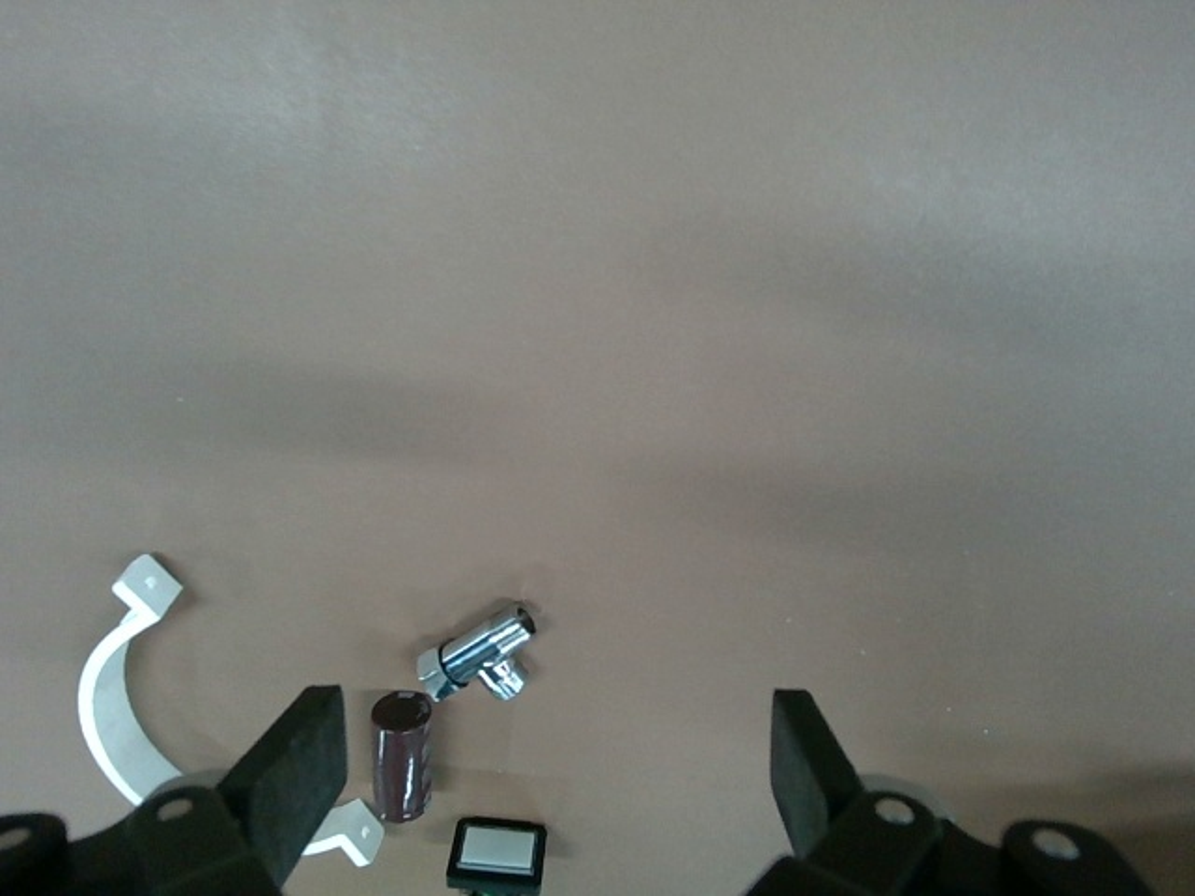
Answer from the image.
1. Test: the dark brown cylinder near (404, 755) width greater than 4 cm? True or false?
False.
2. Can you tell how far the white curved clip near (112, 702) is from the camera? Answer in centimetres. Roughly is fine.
Somewhere near 37 cm.
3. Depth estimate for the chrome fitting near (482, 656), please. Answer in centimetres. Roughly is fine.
The depth is 34 cm.
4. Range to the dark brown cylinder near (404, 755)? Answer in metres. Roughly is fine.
It's about 0.35 m away.
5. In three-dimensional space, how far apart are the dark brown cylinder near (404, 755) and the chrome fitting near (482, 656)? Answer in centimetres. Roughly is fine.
About 7 cm.
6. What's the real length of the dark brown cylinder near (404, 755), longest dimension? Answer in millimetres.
Looks like 67 mm.
